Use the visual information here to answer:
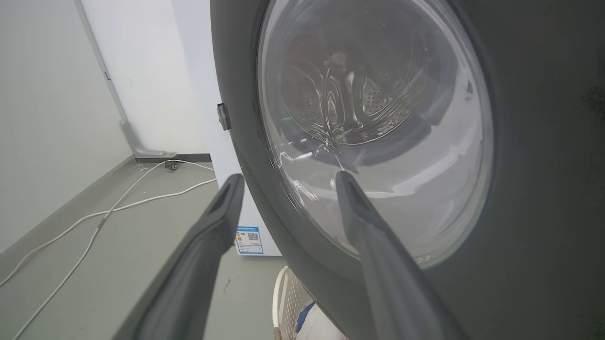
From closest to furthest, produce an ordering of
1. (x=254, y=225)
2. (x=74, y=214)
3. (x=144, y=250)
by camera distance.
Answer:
(x=254, y=225) → (x=144, y=250) → (x=74, y=214)

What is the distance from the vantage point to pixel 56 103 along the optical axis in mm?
802

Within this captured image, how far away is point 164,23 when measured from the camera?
34.33 inches

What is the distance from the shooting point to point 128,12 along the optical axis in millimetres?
860

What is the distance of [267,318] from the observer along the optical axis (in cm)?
52.8

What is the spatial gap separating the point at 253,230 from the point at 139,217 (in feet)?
1.86

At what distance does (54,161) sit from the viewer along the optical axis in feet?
2.62

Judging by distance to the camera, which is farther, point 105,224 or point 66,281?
point 105,224

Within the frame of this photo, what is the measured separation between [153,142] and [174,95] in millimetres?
305

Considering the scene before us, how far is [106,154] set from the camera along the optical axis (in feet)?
3.32

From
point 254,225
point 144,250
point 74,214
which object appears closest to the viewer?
point 254,225

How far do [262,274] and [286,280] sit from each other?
0.19 m

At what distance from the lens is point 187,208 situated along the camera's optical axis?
89.7cm

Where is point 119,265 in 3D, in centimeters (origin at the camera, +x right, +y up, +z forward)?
(-55.4, -31.6, 68.5)

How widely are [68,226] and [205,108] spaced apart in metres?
0.89

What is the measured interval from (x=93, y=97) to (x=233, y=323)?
105.5cm

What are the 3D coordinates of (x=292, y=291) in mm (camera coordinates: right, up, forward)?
(-18, -272, 483)

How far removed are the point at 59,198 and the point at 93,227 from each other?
16.3 cm

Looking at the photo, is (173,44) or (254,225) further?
(173,44)

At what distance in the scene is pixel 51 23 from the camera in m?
0.77

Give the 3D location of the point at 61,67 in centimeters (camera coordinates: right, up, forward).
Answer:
(-89.2, 35.3, 81.1)

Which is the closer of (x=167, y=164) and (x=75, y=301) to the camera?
(x=75, y=301)

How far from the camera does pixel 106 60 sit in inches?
38.03
